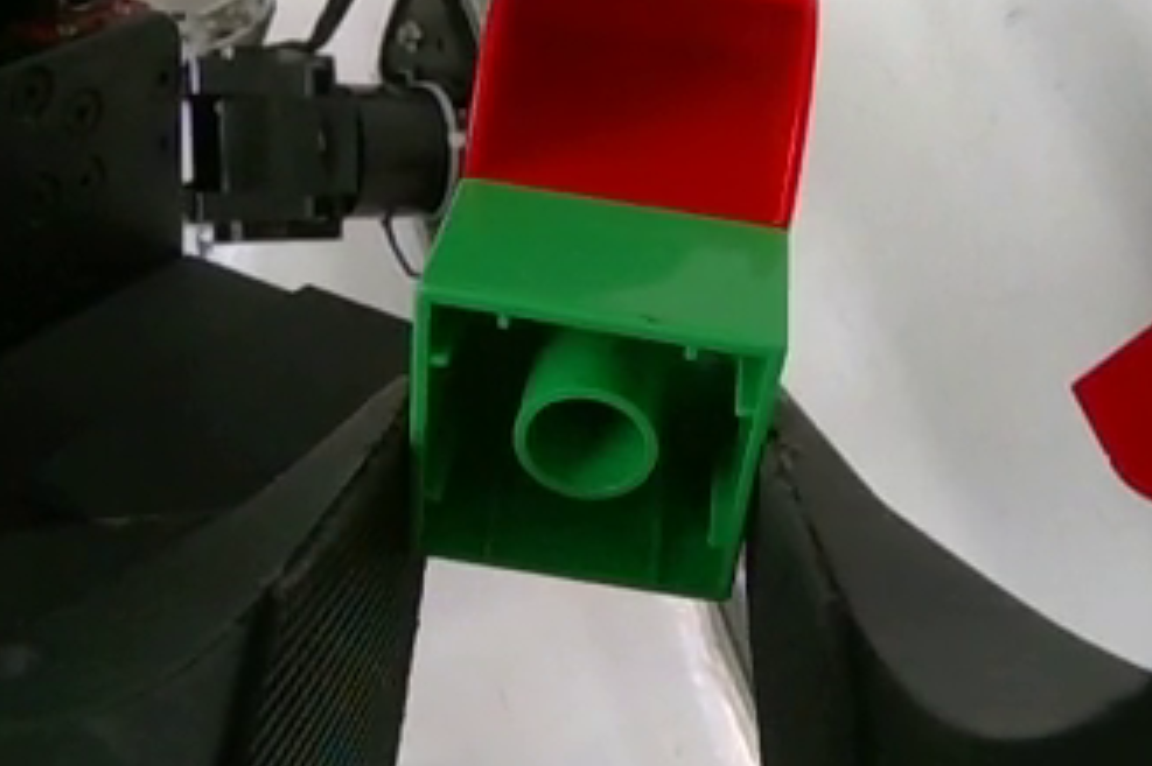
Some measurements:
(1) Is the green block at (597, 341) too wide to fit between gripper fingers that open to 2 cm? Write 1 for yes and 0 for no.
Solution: 1
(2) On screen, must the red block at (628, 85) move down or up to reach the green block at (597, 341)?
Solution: down
